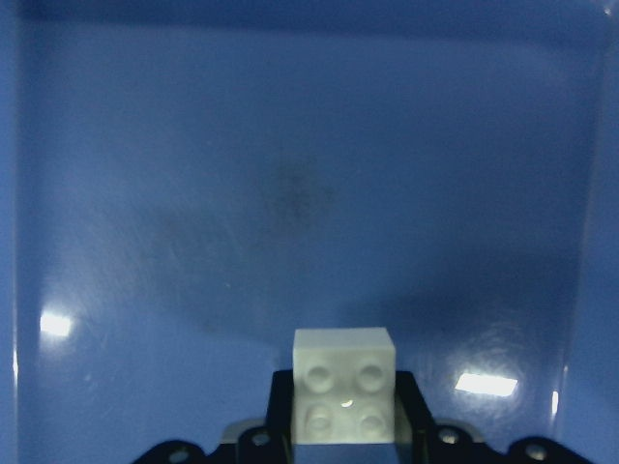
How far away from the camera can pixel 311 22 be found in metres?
0.163

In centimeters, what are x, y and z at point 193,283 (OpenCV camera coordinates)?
(-4.6, 2.0, 17.6)

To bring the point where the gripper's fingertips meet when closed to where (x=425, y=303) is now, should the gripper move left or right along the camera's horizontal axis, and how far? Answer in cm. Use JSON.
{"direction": "right", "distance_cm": 3.0}

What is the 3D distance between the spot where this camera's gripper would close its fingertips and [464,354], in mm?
48

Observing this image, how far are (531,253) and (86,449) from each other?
19.5 centimetres

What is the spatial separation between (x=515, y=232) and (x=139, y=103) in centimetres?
14.9

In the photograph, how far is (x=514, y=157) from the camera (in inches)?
6.39

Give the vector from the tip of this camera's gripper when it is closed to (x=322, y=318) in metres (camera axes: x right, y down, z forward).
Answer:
(-0.008, -0.025, 0.013)

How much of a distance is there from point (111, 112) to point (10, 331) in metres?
0.096

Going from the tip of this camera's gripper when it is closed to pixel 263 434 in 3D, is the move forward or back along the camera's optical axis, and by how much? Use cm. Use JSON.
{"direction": "back", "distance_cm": 4.6}

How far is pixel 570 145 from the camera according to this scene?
16.0cm

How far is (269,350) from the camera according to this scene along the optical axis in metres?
0.177

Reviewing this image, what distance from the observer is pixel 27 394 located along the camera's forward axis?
185 millimetres

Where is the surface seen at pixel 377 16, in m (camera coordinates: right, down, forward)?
(0.024, -0.078, 0.161)

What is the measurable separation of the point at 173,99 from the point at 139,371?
109 mm

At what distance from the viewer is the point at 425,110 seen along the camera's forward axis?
16.3 centimetres

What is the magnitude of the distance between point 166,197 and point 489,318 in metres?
0.131

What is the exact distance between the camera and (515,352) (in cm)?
16.9

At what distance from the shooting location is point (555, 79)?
0.159m

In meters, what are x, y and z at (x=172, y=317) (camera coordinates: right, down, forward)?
(-0.055, 0.033, 0.179)

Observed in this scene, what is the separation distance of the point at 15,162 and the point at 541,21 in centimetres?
20.1

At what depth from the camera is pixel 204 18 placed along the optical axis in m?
0.166
